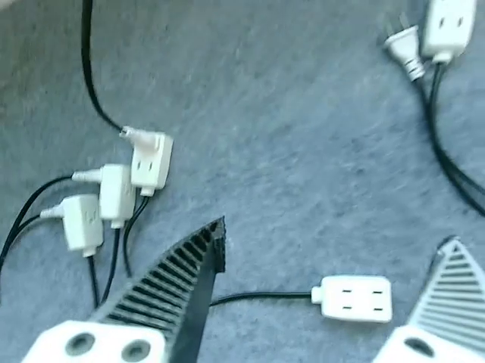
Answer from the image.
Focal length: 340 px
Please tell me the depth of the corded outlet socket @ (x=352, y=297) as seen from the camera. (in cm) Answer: In this image, the depth of the corded outlet socket @ (x=352, y=297) is roughly 25.1 centimeters.
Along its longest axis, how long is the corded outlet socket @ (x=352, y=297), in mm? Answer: The estimate for the length of the corded outlet socket @ (x=352, y=297) is 57 millimeters.
